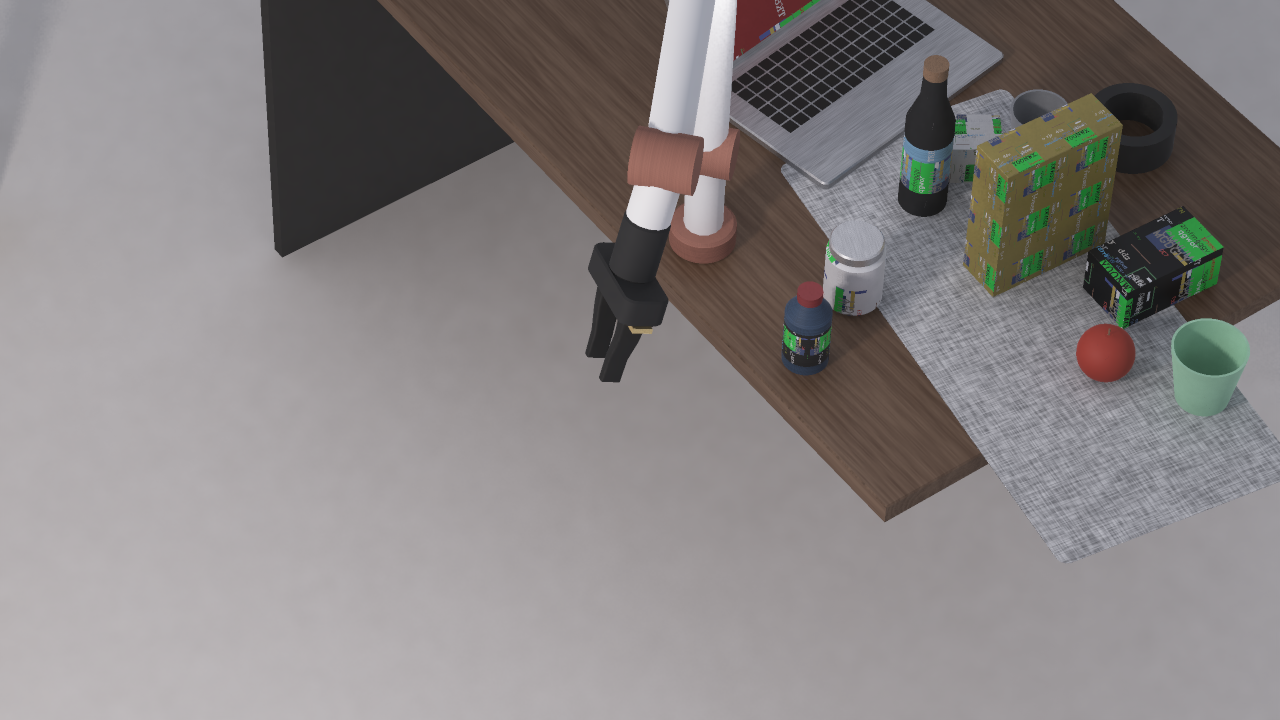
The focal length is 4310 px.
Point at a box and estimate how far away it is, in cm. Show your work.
Pixel: (1041, 194)
Opposite edges: (967, 229), (1117, 158)
Apparent size = sqrt((1117 - 967)^2 + (229 - 158)^2) = 166 px
Real size ≈ 19.6 cm
Distance from the camera = focal length * real size / apparent size = 4310 * 19.6 / 166 = 508.9 cm
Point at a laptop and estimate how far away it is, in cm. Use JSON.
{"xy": [841, 76], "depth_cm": 537.5}
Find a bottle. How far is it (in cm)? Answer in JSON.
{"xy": [807, 330], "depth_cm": 500.6}
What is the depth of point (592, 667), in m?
5.692
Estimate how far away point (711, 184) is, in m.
5.096
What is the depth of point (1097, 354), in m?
5.024
